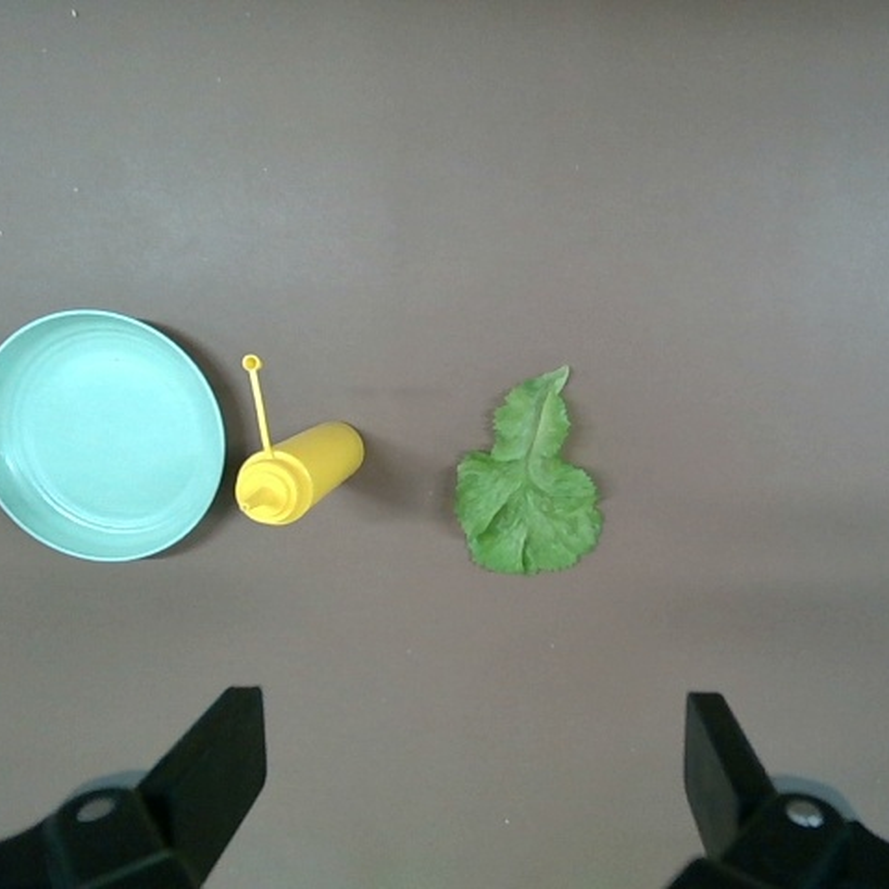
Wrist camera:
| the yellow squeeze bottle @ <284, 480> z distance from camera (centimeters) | 43 |
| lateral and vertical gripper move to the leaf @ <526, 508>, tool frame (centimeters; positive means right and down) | 1, 4 |
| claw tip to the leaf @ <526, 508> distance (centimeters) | 41 |
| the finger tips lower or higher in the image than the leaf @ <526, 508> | lower |
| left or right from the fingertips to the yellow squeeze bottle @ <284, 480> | left |
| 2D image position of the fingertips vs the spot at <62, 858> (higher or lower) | higher |
